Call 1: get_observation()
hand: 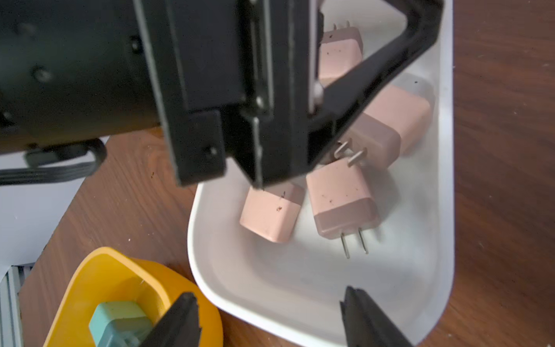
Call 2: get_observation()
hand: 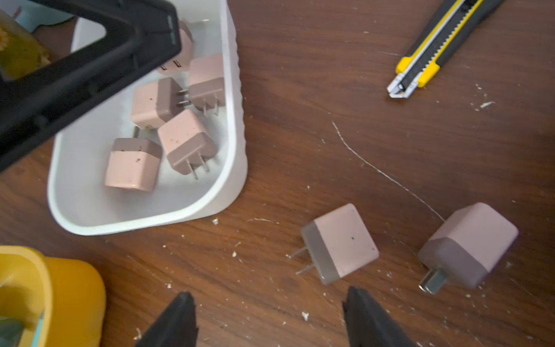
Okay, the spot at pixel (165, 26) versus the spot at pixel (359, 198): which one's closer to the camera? spot at pixel (165, 26)
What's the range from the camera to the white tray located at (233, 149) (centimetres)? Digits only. 19.4
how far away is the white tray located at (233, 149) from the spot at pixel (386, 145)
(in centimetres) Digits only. 14.3
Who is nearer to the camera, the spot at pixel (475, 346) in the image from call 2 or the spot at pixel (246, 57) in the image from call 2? spot at pixel (475, 346) in the image from call 2
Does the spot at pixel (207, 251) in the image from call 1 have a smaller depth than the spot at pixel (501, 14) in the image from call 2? Yep
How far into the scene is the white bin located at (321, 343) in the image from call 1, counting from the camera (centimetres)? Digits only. 13.2
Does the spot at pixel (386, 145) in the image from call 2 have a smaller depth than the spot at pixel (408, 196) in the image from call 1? Nope
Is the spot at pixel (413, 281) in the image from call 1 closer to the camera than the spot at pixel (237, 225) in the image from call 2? Yep
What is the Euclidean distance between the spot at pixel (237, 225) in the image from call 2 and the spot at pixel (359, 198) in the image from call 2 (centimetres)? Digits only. 11.2
